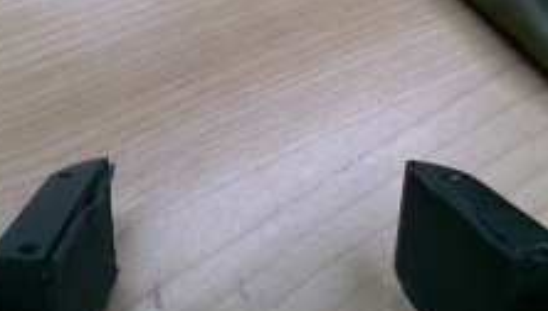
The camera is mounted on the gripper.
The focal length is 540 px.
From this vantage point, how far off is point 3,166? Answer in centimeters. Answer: 11.2
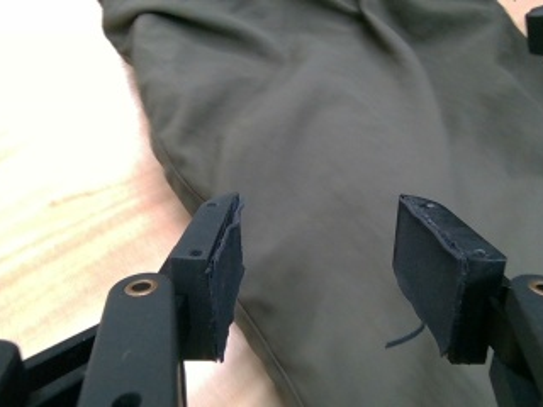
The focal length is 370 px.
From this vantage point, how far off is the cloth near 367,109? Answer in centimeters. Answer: 19.1
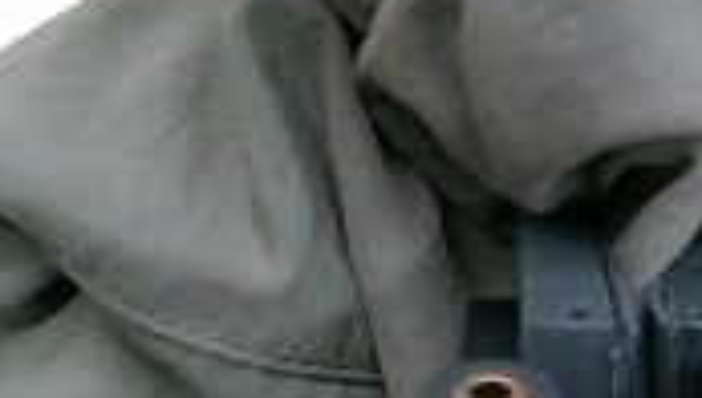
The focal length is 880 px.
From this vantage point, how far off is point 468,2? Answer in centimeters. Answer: 8.7
